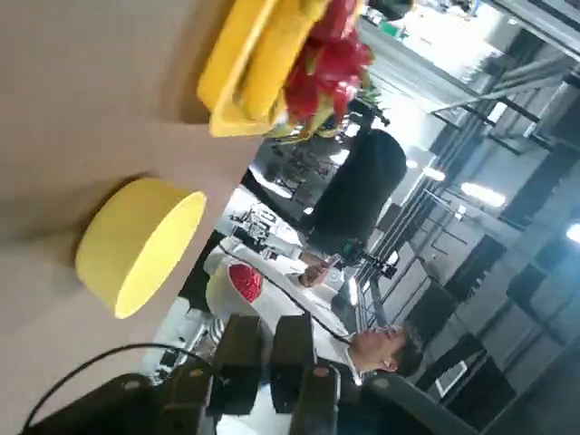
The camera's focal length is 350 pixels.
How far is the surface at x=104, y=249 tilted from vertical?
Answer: roughly 14°
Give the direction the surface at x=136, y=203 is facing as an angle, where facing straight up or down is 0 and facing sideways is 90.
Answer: roughly 75°
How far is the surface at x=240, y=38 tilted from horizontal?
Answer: roughly 59°
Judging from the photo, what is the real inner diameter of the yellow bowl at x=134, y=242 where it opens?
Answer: roughly 4.4 inches
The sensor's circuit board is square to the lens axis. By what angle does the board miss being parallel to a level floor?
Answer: roughly 89°
